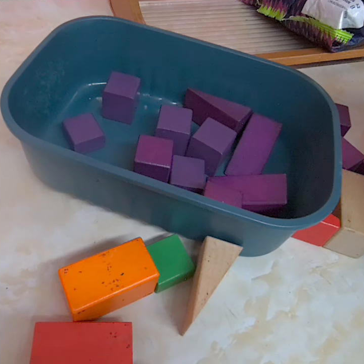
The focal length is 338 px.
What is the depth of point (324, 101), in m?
0.271
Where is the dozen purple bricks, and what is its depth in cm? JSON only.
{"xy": [211, 143], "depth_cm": 28.4}
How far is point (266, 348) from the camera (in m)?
0.225
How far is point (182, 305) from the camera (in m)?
0.235
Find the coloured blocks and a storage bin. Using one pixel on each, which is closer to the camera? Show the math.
Coloured blocks: at (107, 279), depth ~ 21.2 cm
Storage bin: at (124, 192), depth ~ 23.4 cm
Comparison: 21.2 < 23.4
Closer to the camera: coloured blocks
